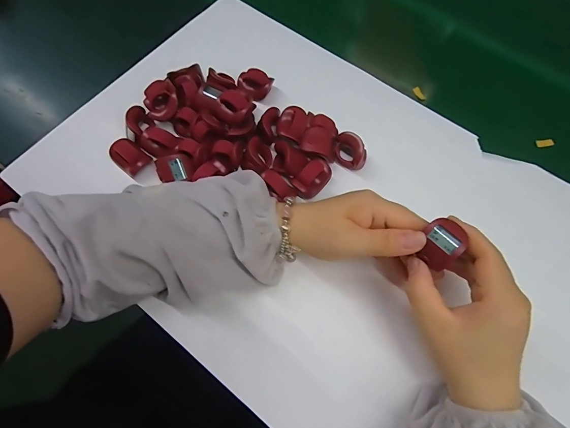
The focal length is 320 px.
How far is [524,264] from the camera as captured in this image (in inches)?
27.84

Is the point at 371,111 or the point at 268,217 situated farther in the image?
the point at 371,111

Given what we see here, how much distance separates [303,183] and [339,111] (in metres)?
0.58

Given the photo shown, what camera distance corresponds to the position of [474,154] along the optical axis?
2.538ft

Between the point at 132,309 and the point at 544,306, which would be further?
the point at 544,306

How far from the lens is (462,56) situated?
1213 millimetres

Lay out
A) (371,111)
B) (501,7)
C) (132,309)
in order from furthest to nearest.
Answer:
(501,7) > (371,111) > (132,309)

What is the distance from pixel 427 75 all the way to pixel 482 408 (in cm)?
140.6

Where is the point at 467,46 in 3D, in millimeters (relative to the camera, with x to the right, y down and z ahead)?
(681, -624, 1180)

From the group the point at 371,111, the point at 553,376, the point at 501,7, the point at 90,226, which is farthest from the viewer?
the point at 501,7

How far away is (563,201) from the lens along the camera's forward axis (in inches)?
26.16

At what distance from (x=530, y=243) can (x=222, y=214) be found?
75.2 centimetres

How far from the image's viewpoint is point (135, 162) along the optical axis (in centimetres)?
32.5

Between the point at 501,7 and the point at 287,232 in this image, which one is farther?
the point at 501,7

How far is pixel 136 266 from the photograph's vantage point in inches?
9.79

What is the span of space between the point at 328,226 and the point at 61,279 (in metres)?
0.20

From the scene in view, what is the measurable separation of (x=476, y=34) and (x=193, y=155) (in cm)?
127.8

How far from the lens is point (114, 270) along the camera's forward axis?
0.797ft

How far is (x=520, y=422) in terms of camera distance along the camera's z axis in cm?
20.6

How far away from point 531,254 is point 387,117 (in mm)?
454

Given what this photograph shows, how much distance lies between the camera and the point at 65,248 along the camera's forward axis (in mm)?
233

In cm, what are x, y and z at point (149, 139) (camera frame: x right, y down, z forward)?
(-14.1, -7.8, 33.0)

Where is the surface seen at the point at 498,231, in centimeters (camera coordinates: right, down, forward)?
(50.9, 4.2, 75.4)
